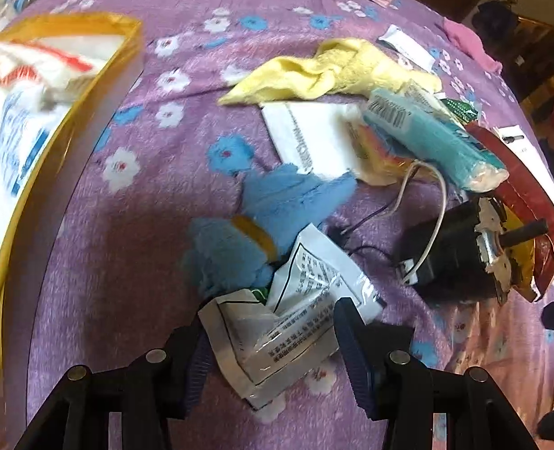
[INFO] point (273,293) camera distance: 0.113 m.
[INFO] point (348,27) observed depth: 0.232 m.
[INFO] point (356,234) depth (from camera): 0.154 m.
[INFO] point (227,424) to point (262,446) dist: 0.021 m.
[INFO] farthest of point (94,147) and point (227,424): Point (94,147).
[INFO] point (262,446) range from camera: 0.103 m.
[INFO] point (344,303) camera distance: 0.110 m.
